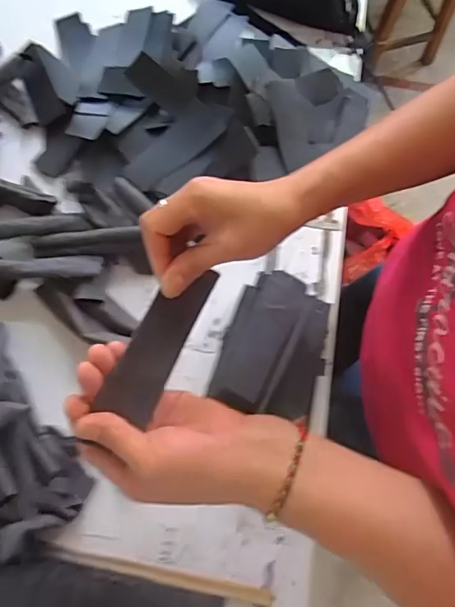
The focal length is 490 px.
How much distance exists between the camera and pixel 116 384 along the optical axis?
398 millimetres

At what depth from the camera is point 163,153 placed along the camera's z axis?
0.678 meters

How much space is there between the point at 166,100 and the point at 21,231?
0.264 metres

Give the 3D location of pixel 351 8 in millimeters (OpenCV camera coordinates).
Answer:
(211, -500, 733)

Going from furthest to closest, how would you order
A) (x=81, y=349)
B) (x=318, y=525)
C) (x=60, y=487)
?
1. (x=81, y=349)
2. (x=60, y=487)
3. (x=318, y=525)

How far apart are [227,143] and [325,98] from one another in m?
0.175

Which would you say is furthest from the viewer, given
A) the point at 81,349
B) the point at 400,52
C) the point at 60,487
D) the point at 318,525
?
the point at 400,52

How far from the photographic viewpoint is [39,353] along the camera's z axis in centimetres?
67.1

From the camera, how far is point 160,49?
685mm

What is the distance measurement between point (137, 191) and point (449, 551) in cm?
51.4

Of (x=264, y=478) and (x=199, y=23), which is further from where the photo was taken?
(x=199, y=23)

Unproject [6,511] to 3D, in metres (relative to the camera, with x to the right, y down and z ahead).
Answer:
(-0.241, 0.215, 0.631)

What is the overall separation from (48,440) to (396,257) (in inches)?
17.50

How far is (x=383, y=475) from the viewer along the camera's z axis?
0.378 metres

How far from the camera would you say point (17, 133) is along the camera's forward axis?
70.6cm

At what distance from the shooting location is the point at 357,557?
1.189ft

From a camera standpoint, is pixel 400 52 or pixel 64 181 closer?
pixel 64 181

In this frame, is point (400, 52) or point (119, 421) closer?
point (119, 421)

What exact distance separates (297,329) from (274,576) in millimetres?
265

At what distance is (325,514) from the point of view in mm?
365

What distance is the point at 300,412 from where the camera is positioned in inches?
25.36

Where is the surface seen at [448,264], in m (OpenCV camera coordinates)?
(0.167, -0.033, 0.362)

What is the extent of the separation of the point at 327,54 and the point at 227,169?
0.977 ft
